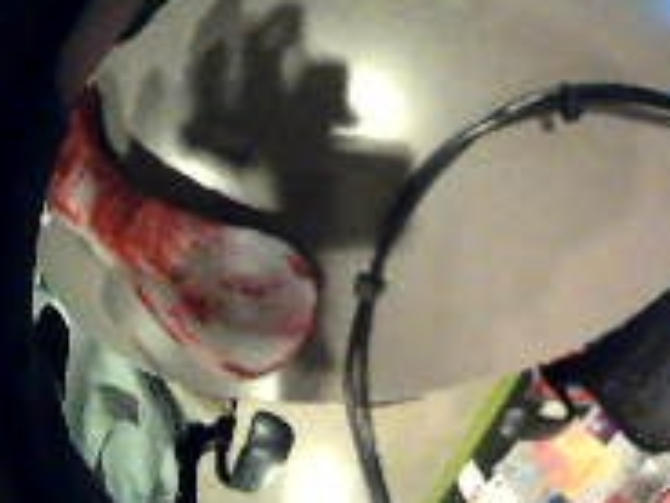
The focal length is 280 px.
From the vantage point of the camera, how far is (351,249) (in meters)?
0.113

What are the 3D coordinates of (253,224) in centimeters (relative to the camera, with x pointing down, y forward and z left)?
(-1.0, 11.0, 3.2)

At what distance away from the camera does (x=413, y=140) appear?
97 mm

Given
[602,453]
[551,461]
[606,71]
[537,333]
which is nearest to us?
[606,71]

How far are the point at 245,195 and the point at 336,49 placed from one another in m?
0.061

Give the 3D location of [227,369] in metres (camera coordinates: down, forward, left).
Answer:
(0.040, 0.095, 0.041)

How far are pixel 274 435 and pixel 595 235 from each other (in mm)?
384

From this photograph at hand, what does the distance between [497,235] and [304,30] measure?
0.377 ft

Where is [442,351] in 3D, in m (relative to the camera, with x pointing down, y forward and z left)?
(0.053, 0.132, -0.053)

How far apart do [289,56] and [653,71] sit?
19.5cm

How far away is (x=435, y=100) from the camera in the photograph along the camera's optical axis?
0.298ft

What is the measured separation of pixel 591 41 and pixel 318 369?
0.213m

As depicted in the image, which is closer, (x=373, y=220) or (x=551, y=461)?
(x=373, y=220)

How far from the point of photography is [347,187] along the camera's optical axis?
0.342 ft

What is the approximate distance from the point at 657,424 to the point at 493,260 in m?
0.714

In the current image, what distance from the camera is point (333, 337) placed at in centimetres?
12.7

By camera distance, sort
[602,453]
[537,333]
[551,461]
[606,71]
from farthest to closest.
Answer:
[551,461]
[602,453]
[537,333]
[606,71]

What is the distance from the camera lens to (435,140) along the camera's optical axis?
0.096 metres

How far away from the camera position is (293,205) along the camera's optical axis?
0.352ft

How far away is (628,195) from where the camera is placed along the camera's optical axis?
9.4 centimetres

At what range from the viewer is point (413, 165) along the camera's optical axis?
0.329ft

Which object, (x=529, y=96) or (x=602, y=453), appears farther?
(x=602, y=453)

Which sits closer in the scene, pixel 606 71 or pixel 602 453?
pixel 606 71
